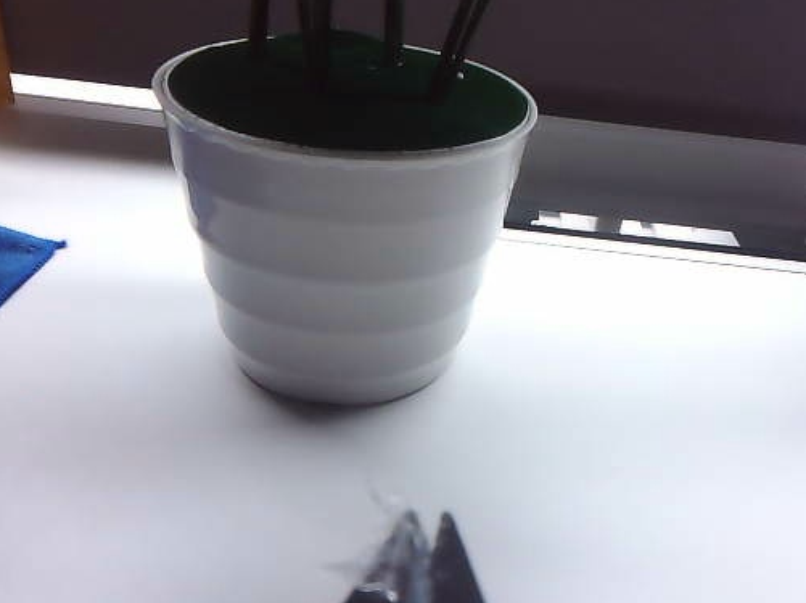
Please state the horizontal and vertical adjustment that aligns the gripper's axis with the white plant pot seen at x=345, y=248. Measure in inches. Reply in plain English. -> Move 2.0 inches left and 2.3 inches down.
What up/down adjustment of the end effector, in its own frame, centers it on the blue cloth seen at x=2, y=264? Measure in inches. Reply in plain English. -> You'd move 5.0 inches down.
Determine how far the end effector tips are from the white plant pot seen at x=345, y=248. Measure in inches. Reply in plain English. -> I'd put it at 7.9 inches.
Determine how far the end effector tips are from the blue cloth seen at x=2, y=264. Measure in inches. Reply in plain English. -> I'd put it at 16.3 inches.
